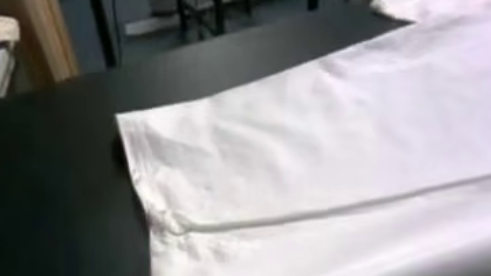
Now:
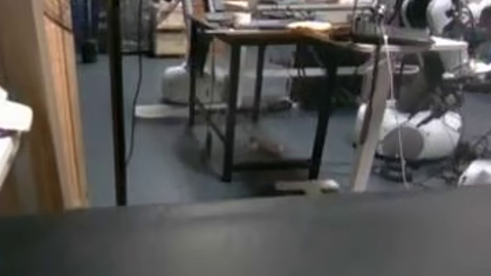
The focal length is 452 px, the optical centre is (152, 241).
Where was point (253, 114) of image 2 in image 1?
[244, 6]
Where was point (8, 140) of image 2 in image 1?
[3, 51]
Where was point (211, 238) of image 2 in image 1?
[175, 71]
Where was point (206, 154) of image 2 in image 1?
hidden
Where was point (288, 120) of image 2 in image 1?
[283, 3]
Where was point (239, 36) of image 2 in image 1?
out of view
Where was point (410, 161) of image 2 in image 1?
hidden
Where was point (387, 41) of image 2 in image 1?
out of view
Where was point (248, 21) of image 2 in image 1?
out of view
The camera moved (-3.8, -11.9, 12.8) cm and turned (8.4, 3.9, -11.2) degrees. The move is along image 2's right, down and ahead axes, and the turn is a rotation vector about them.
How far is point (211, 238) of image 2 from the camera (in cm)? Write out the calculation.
In image 1: (175, 71)
Lens distortion: small
With the camera's turn undone = (175, 71) rotated by (-8.4, -3.9, 11.2) degrees = (169, 148)
Shift in y = 148 - 238 = -90 px
Pixels from centre = 148 - 241 = -93 px
Depth = (focal length × move down - pixels from centre × move ahead) / shift = (452 × (-11.9) - (-93) × 12.8) / (-90) = (-5378.8 - (-1190.4)) / (-90) = -4188.4 / (-90) = 46.5 cm
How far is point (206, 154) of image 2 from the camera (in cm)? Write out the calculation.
In image 1: hidden, so can't triangulate
Depth by eye ≈ 279.5 cm
